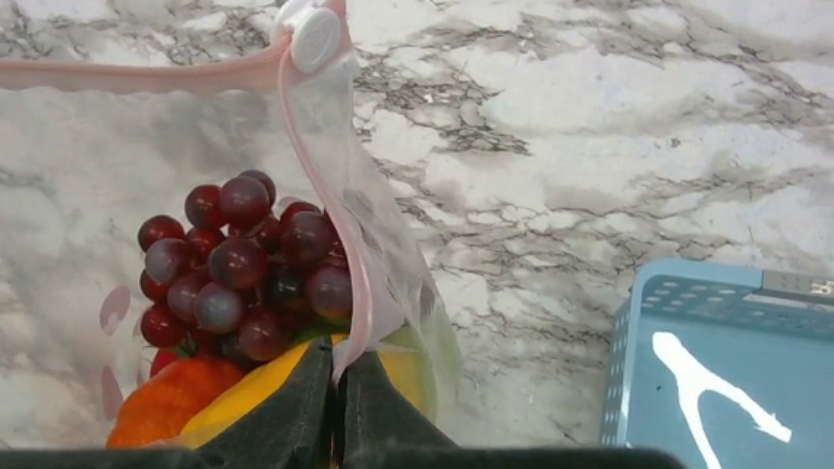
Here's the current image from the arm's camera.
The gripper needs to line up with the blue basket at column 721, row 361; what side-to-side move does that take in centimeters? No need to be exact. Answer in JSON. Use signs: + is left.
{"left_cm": -24}

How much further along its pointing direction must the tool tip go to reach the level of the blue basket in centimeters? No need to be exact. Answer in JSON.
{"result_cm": 12}

